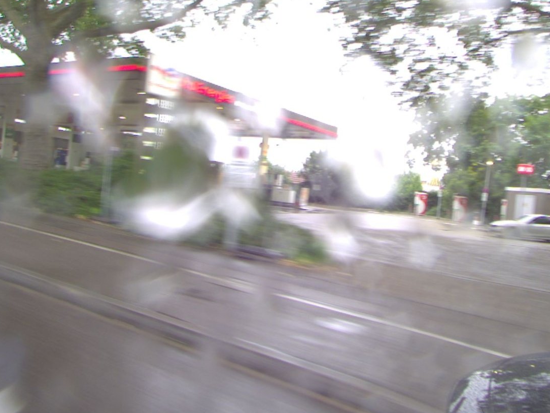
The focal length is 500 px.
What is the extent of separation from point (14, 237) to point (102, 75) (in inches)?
561

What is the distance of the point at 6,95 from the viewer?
105ft

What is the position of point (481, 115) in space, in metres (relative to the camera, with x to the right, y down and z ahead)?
(8.98, -3.78, 21.23)

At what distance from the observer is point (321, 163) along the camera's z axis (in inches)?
1816

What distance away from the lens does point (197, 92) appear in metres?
23.2

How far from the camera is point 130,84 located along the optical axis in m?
23.0

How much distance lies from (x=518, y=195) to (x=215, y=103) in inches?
820

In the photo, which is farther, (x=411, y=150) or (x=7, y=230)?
(x=411, y=150)

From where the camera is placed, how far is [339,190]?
48.3 meters

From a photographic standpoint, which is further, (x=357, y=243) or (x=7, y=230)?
(x=357, y=243)

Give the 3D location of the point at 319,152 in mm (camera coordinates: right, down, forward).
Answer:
(4196, -4804, 46228)

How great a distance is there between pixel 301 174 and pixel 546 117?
21312 millimetres

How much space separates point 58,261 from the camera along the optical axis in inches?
300

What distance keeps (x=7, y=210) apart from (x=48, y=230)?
348 cm

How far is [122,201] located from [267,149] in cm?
2078

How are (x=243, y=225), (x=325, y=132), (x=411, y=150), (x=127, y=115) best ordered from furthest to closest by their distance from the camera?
(x=411, y=150)
(x=127, y=115)
(x=325, y=132)
(x=243, y=225)

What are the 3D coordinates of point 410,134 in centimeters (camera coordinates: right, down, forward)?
(1400, -713, 5101)

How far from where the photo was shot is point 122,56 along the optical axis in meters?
17.0

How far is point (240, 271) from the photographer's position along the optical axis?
8182 mm

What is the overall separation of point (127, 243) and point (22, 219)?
3.58 m

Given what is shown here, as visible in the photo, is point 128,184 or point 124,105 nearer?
point 128,184

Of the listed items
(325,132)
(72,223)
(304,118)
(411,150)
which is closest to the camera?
(72,223)

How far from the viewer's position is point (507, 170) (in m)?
36.8
